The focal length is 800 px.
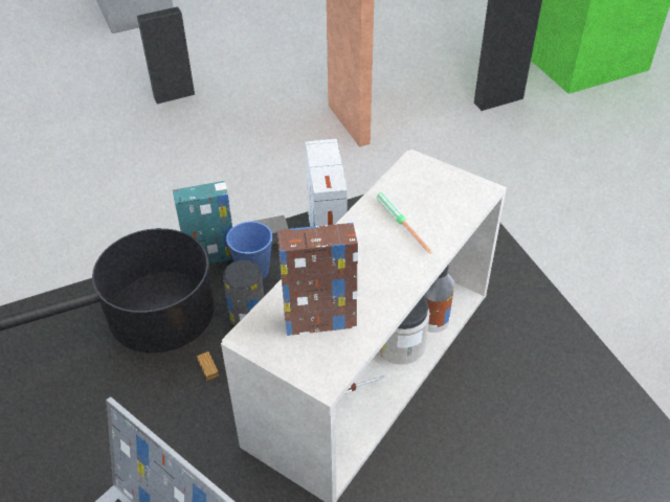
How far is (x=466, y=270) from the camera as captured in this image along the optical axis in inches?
57.38

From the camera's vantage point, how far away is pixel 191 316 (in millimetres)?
1377

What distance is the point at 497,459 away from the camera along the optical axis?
125.2 cm

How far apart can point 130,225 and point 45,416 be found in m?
1.60

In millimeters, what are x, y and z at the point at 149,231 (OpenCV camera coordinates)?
(-339, -35, 1458)

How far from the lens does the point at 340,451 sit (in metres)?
1.25

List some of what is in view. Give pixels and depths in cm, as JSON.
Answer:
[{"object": "pot", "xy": [144, 286], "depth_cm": 150.8}, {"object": "box", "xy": [206, 218], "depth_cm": 146.7}, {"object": "screwdriver", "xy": [400, 218], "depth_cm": 122.8}, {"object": "can", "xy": [242, 289], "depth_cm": 135.1}]

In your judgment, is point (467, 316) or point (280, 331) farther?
point (467, 316)

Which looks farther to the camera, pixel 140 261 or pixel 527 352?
pixel 140 261

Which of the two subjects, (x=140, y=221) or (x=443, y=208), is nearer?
(x=443, y=208)

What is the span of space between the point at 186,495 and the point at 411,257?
46.0cm

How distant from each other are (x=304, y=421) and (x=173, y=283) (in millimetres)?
535

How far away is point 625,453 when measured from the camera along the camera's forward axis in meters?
1.26

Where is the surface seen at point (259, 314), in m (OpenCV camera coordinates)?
(-0.106, 0.088, 1.114)

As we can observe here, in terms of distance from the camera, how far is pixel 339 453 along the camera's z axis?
49.20 inches

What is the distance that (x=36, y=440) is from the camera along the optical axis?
4.209 feet

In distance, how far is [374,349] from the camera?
1069 millimetres

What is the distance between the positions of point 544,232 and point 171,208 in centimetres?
134.3
